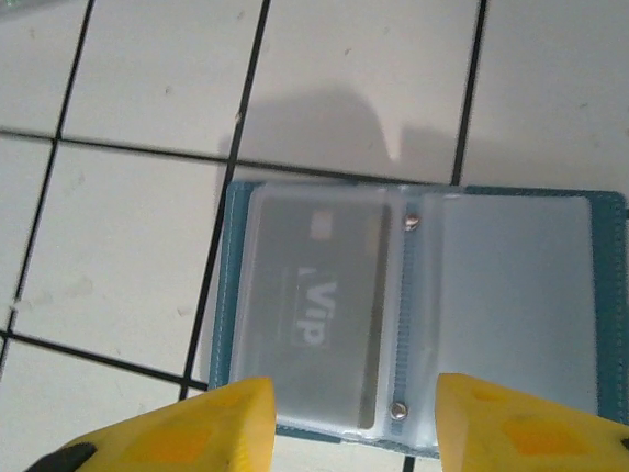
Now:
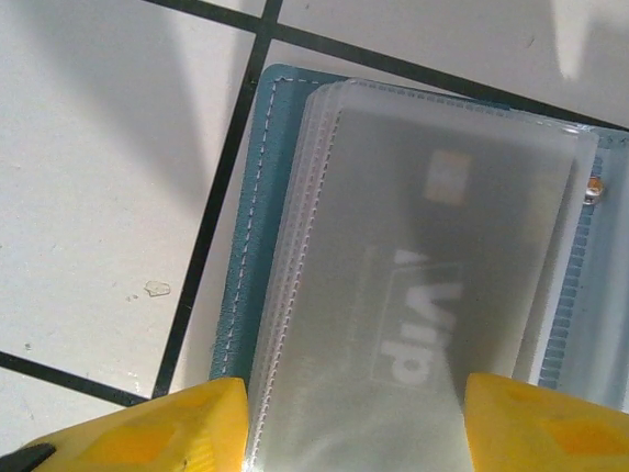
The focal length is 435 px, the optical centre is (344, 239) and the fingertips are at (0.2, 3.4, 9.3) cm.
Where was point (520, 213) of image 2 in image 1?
[364, 240]
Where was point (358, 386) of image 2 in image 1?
[286, 348]
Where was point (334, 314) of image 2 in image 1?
[269, 309]
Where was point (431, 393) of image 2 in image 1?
[327, 347]
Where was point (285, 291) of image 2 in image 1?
[244, 300]
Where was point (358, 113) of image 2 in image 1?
[273, 200]
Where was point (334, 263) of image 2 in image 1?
[267, 280]
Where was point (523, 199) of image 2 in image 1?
[364, 232]
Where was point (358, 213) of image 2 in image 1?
[277, 251]
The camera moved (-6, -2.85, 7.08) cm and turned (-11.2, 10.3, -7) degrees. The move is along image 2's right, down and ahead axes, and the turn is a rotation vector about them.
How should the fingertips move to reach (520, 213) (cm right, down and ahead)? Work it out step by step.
Match in image 1: (364, 240)
Lens distortion: small
Corrected for the turn = (364, 240) rotated by (11.2, -10.3, 7) degrees = (290, 151)
Disparity in x = 290 − 520 = -230 px
Pixels from centre = 290 − 344 = -54 px
Depth = (focal length × move right − pixels from centre × move ahead) / disparity = (435 × (-6) − (-54) × 7.08) / (-230) = (-2610 − (-382.32)) / (-230) = -2227.68 / (-230) = 9.7 cm
Right of the camera = (x − centre x) × depth / focal length = (520 − 344) × 9.7 / 435 = 3.9 cm
Down from the camera = (y − centre y) × depth / focal length = (213 − 239) × 9.7 / 435 = -0.6 cm
From the fingertips = (right, down, depth) − fingertips = (3.9, -0.6, 9.7) − (0.2, 3.4, 9.3) = (3.7, -4.0, 0.4) cm
Is that point where the fingertips would close? no
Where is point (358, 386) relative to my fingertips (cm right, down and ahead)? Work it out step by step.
Match in image 1: (286, 348)
Lens distortion: small
Corrected for the turn = (286, 348) rotated by (11.2, -10.3, 7) degrees = (198, 251)
Disparity in x = 198 − 358 = -160 px
Pixels from centre = 198 − 344 = -146 px
Depth = (focal length × move right − pixels from centre × move ahead) / disparity = (435 × (-6) − (-146) × 7.08) / (-160) = (-2610 − (-1033.68)) / (-160) = -1576.32 / (-160) = 9.9 cm
Right of the camera = (x − centre x) × depth / focal length = (358 − 344) × 9.9 / 435 = 0.3 cm
Down from the camera = (y − centre y) × depth / focal length = (386 − 239) × 9.9 / 435 = 3.3 cm
From the fingertips = (right, down, depth) − fingertips = (0.3, 3.3, 9.9) − (0.2, 3.4, 9.3) = (0.1, -0.1, 0.6) cm
Is that point where the fingertips would close? maybe
